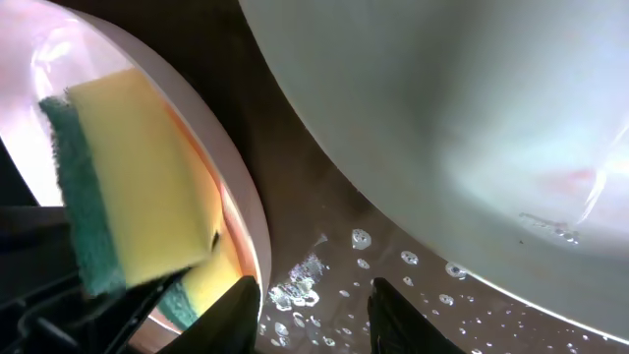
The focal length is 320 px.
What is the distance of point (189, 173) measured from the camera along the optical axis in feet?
0.316

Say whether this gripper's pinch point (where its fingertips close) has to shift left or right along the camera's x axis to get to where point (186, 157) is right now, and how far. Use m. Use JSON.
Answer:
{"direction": "left", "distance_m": 0.038}

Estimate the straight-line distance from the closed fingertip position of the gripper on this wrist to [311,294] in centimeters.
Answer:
6.0

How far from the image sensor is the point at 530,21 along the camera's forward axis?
0.068 m

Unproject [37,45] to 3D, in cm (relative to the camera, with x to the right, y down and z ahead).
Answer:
(-11.9, -5.7, 13.8)

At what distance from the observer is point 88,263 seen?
9.4cm

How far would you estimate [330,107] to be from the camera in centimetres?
8.1

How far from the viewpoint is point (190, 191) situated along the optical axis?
95mm

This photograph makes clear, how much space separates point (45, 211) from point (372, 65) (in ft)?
0.425

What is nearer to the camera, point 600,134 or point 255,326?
point 600,134

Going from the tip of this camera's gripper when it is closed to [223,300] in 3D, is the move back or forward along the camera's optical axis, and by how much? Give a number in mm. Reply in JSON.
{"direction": "back", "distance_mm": 19}

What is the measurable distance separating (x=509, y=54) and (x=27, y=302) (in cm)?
14.7

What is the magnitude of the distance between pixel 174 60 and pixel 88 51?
4.0cm

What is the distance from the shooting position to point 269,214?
0.138m

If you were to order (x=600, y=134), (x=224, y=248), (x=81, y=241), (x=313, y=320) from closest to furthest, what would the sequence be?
(x=600, y=134) < (x=81, y=241) < (x=224, y=248) < (x=313, y=320)

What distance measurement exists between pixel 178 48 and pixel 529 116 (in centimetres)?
11.3

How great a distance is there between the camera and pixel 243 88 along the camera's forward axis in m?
0.113

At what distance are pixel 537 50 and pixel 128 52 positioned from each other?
0.113m

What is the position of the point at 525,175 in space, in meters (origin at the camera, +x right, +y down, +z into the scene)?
(0.054, 0.000, 0.080)

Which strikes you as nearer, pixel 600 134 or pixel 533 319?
pixel 600 134

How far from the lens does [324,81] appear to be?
3.18 inches

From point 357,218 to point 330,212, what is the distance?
0.011 m

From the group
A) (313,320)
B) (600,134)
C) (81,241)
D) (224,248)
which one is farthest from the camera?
(313,320)

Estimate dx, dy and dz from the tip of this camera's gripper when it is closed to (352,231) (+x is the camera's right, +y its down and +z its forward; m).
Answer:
(0.015, -0.014, 0.025)

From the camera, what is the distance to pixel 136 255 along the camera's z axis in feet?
0.302

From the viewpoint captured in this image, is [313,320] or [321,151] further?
[313,320]

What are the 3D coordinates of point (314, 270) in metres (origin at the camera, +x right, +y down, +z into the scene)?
(0.001, 0.042, 0.141)
